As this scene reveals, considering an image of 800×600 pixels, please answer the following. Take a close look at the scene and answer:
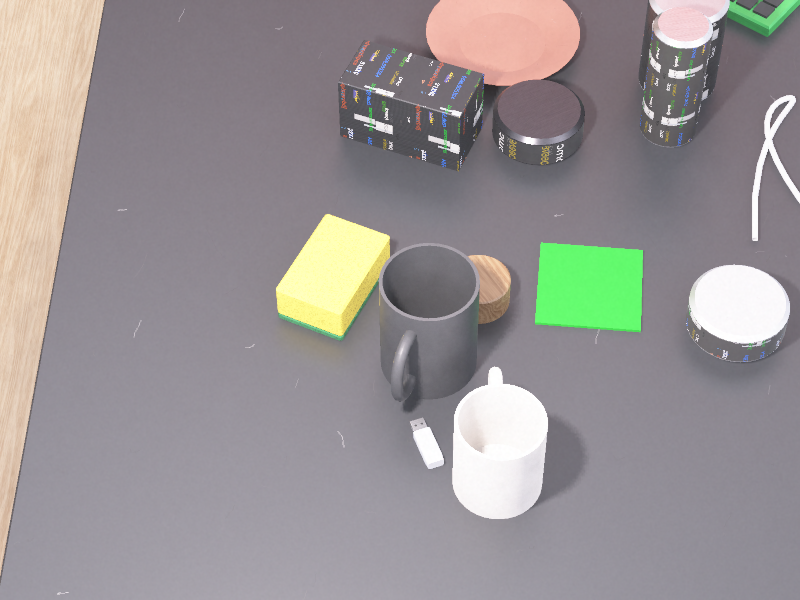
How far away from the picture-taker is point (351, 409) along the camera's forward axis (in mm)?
1535

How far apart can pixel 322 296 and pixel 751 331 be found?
361mm

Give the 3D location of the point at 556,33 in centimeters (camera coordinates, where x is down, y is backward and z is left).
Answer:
(-26.1, -180.4, -15.3)

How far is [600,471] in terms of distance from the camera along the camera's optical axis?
58.84 inches

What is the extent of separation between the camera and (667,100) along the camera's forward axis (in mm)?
1669

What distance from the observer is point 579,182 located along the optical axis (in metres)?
1.693

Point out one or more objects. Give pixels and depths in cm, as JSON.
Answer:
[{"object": "plate", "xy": [504, 37], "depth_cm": 180.9}]

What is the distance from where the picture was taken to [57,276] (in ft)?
5.338

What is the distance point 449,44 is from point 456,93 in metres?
0.144

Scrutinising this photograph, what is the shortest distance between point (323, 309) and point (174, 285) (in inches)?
5.91

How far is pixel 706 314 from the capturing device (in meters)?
1.551

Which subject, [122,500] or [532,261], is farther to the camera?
[532,261]

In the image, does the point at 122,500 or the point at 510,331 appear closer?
the point at 122,500

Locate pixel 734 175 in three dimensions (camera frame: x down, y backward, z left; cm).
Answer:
(-11.5, -169.8, -30.8)

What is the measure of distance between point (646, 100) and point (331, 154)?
0.295m

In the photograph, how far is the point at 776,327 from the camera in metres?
1.543

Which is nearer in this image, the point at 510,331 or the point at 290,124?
the point at 510,331

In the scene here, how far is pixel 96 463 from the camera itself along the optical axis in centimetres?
150.3
